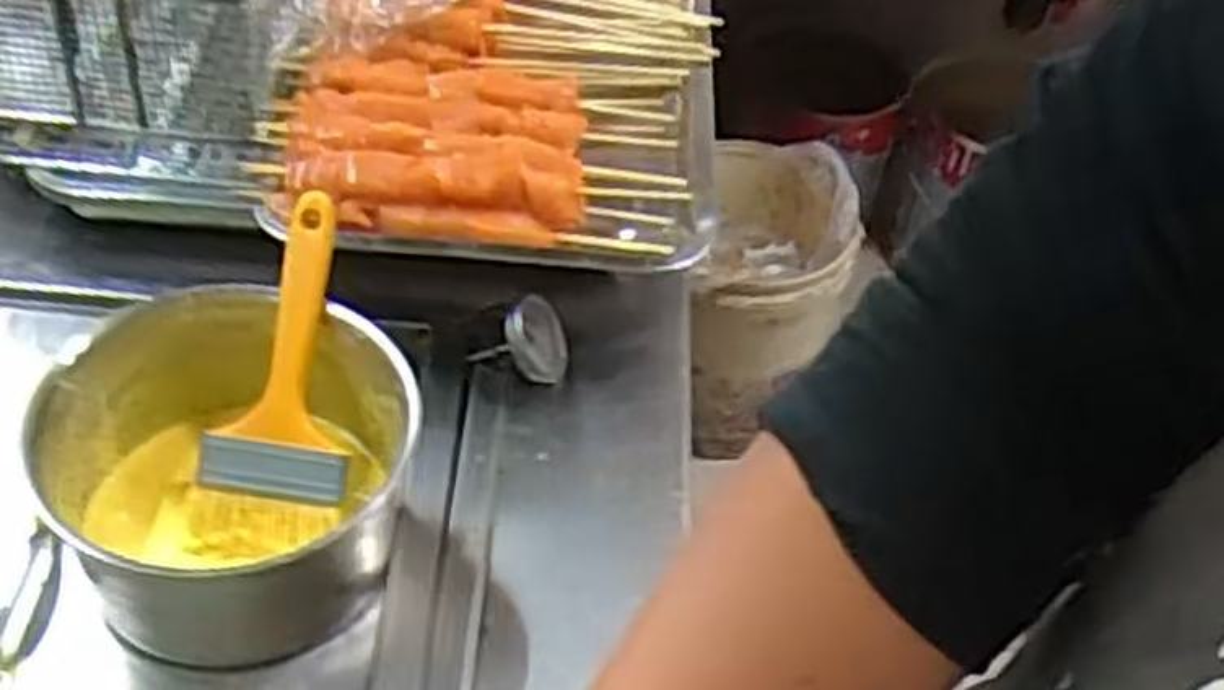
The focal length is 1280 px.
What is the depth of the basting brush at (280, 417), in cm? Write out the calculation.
Edges: (310, 190), (270, 498)
True size across the view ≈ 16.3 cm
Size in pixels = √((310 − 270)² + (498 − 190)²) = 311 px
Depth = focal length × true size / size in pixels = 1280 × 16.3 / 311 = 67.1 cm
